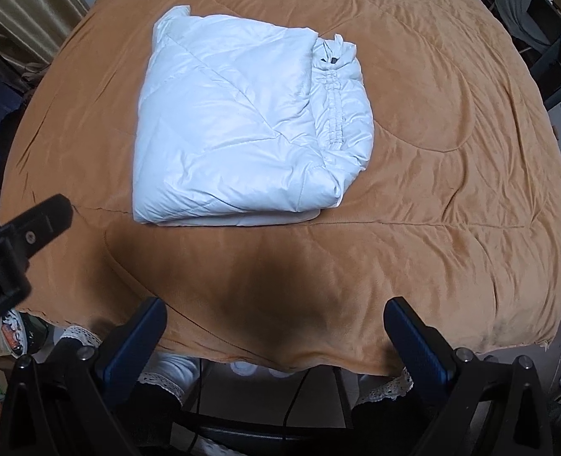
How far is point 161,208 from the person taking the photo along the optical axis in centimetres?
26.2

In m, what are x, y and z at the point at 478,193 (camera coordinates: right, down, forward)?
(0.340, -0.056, 0.344)

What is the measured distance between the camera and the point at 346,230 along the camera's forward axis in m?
0.332

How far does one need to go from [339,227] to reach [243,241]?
126mm

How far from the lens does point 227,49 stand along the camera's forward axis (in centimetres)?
26.6

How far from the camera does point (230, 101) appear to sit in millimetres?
254

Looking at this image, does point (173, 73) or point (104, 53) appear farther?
point (104, 53)

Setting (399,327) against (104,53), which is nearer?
(399,327)

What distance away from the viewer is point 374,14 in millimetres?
409

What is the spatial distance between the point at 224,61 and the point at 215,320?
323 mm

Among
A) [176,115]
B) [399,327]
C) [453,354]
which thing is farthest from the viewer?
[176,115]

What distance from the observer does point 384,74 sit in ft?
1.228

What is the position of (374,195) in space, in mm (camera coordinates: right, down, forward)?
(130, -45, 342)

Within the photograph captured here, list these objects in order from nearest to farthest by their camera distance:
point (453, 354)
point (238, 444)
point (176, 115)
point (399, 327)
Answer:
point (453, 354) → point (399, 327) → point (176, 115) → point (238, 444)

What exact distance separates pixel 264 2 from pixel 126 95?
0.370 m

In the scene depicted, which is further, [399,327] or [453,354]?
[399,327]

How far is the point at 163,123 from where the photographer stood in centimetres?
25.9

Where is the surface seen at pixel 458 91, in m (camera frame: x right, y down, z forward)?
(0.363, -0.271, 0.374)

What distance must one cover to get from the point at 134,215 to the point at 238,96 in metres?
0.190

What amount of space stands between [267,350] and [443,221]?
31.5 centimetres

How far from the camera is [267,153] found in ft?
0.813

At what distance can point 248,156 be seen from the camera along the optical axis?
24.5 centimetres

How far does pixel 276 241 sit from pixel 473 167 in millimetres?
364
